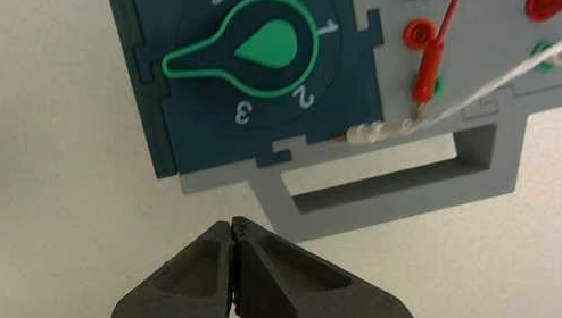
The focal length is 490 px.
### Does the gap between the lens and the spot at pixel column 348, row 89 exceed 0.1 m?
yep

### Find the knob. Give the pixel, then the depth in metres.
column 259, row 49, 0.196 m

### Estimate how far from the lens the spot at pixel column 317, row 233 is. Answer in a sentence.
It's 0.242 m away.

